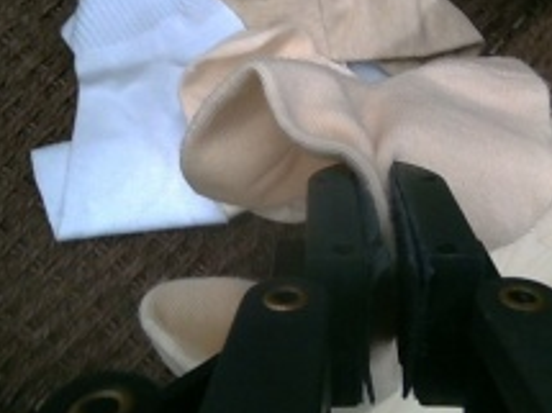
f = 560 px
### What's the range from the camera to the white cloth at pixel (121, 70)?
Along the camera's viewing axis, the white cloth at pixel (121, 70) is 28.3 centimeters out.

